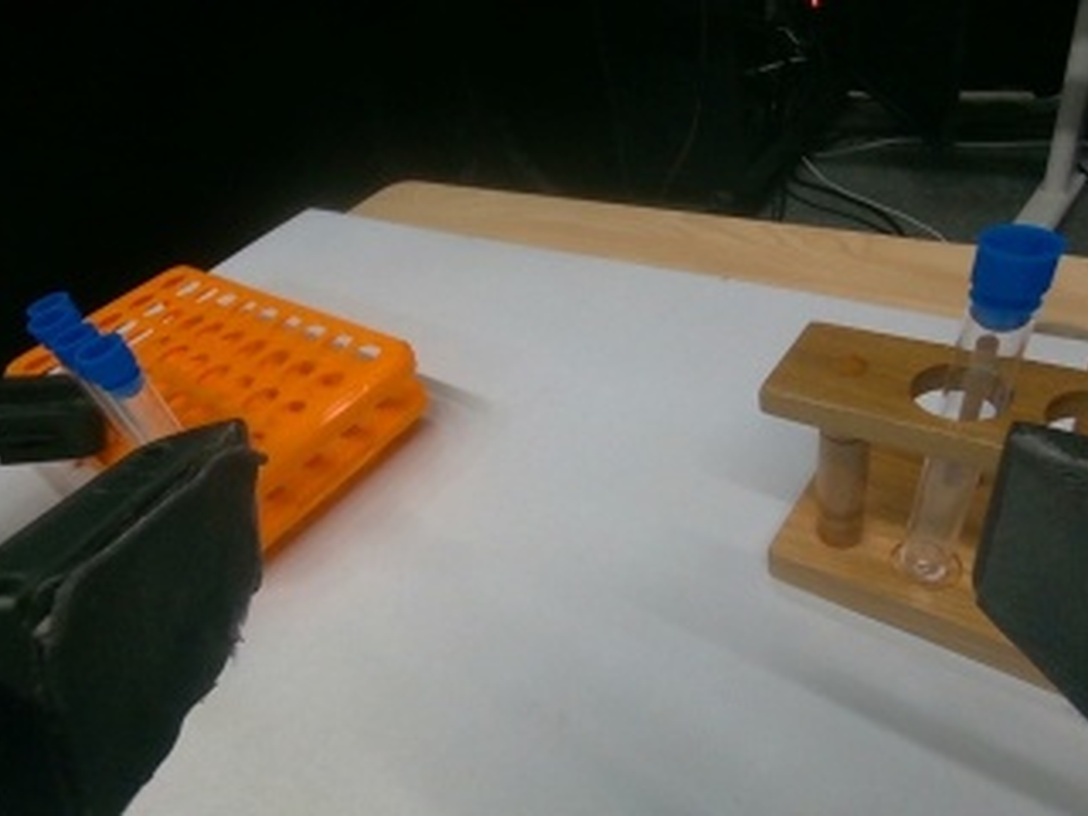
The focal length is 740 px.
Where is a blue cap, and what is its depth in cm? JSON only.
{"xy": [1018, 246], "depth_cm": 15.6}
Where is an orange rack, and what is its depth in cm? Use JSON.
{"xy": [253, 358], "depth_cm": 36.1}
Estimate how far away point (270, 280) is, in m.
0.549
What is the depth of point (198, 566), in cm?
7.3
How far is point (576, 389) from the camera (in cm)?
35.9
